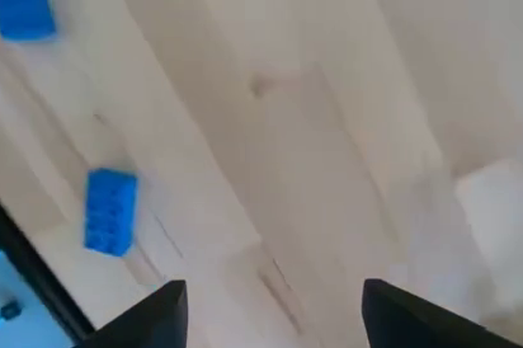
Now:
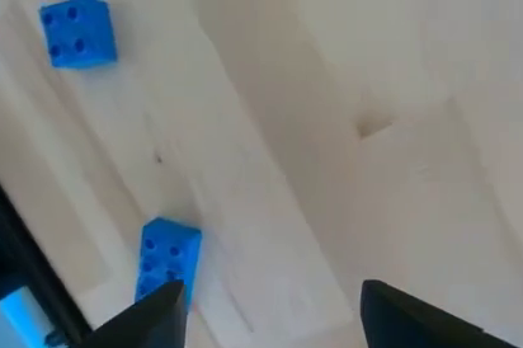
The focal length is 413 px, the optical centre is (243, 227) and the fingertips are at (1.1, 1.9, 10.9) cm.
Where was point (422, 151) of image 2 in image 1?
[300, 107]
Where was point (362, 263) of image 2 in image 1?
[264, 197]
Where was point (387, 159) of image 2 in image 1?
[276, 114]
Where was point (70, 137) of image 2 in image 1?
[20, 102]
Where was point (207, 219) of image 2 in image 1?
[140, 166]
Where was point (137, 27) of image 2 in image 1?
[76, 14]
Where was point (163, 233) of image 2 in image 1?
[105, 181]
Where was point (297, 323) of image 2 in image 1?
[218, 248]
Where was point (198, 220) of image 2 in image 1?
[133, 167]
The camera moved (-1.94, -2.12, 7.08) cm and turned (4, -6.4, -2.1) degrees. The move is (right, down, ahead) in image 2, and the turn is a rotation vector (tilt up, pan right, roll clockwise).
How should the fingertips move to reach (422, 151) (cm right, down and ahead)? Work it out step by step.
In image 1: (300, 107)
Lens distortion: small
Without the rotation = (300, 107) rotated by (-4, 6.4, 2.1) degrees = (350, 138)
Shift in x = 350 - 422 = -72 px
Pixels from centre = 350 - 243 = 107 px
Depth = (focal length * move right - pixels from centre * move ahead) / shift = (413 * (-1.94) - 107 * 7.08) / (-72) = (-801.22 - 757.56) / (-72) = -1558.78 / (-72) = 21.6 cm
Right of the camera = (x - centre x) * depth / focal length = (422 - 243) * 21.6 / 413 = 9.4 cm
Down from the camera = (y - centre y) * depth / focal length = (151 - 227) * 21.6 / 413 = -4.0 cm
From the fingertips = (right, down, depth) - fingertips = (9.4, -4.0, 21.6) - (1.1, 1.9, 10.9) = (8.3, -5.9, 10.7) cm
Between the fingers? no
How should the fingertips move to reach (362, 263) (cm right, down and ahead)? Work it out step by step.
In image 1: (264, 197)
Lens distortion: small
Without the rotation = (264, 197) rotated by (-4, 6.4, 2.1) degrees = (311, 227)
Shift in x = 311 - 362 = -51 px
Pixels from centre = 311 - 243 = 68 px
Depth = (focal length * move right - pixels from centre * move ahead) / shift = (413 * (-1.94) - 68 * 7.08) / (-51) = (-801.22 - 481.44) / (-51) = -1282.66 / (-51) = 25.2 cm
Right of the camera = (x - centre x) * depth / focal length = (362 - 243) * 25.2 / 413 = 7.3 cm
Down from the camera = (y - centre y) * depth / focal length = (263 - 227) * 25.2 / 413 = 2.2 cm
From the fingertips = (right, down, depth) - fingertips = (7.3, 2.2, 25.2) - (1.1, 1.9, 10.9) = (6.2, 0.3, 14.3) cm
Between the fingers? no
